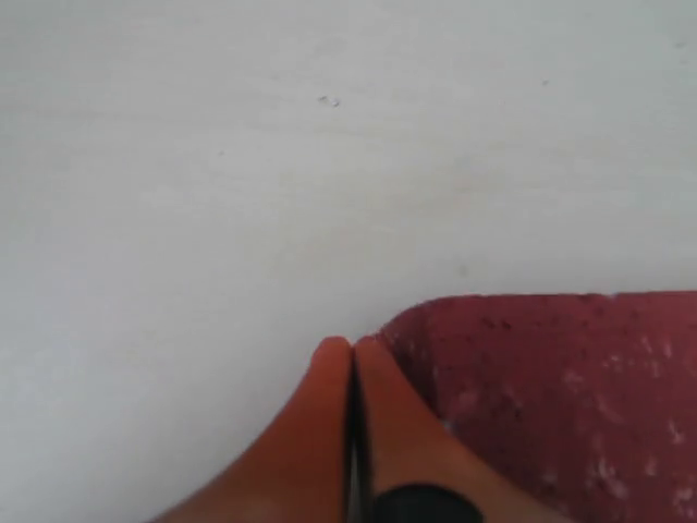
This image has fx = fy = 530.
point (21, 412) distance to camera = 0.128 metres
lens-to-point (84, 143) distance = 0.153 metres
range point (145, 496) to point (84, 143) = 0.095 metres
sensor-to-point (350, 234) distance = 0.165 metres
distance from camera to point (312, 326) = 0.153 metres
